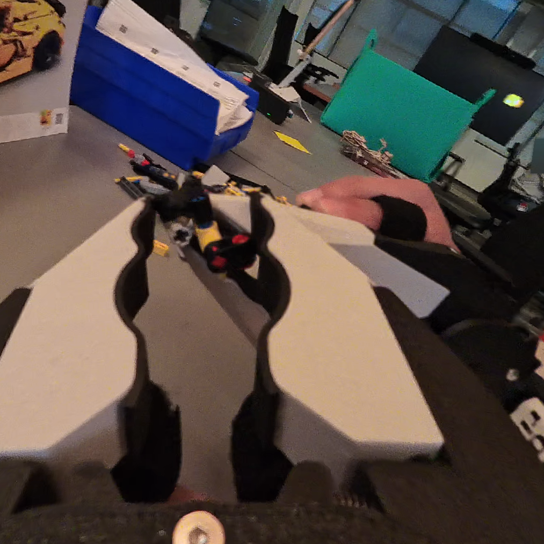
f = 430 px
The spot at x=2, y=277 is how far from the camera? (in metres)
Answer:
0.255 m, roughly.
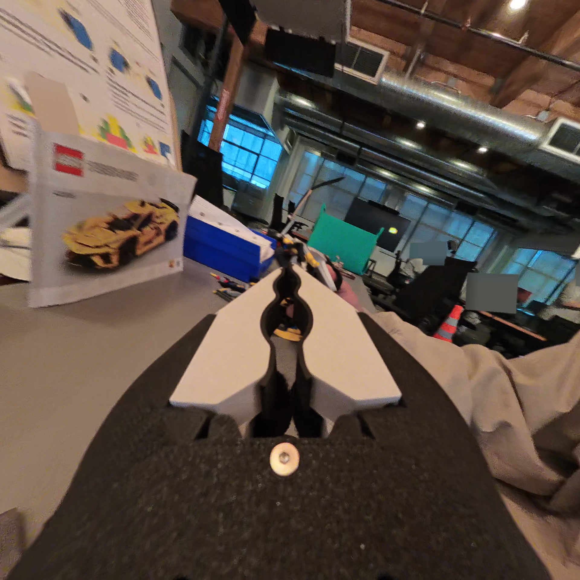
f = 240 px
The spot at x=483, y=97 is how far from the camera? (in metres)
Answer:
3.342 m, roughly.
